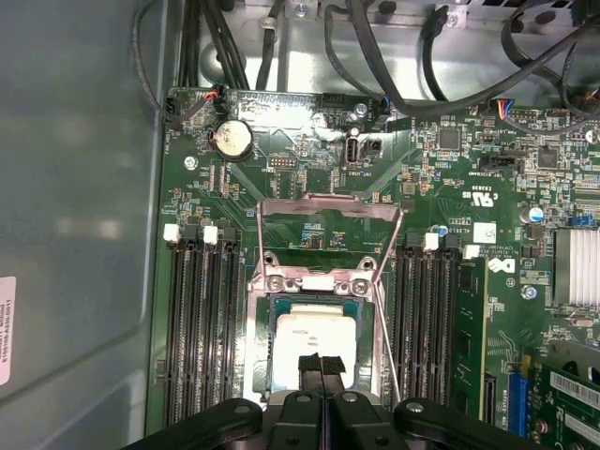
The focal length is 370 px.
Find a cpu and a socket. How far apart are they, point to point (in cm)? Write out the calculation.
Cpu: at (298, 338), depth ~ 19.8 cm
Socket: at (318, 282), depth ~ 20.4 cm
Difference in the image plane ~ 3.1 cm
Depth difference = 20.4 - 19.8 = 0.6 cm
Total distance = sqrt(difference in the image plane**2 + depth difference**2) = sqrt(3.1**2 + 0.6**2) = 3.2 cm
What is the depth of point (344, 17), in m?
0.229
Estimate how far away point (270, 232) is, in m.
0.210
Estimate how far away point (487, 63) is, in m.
0.230
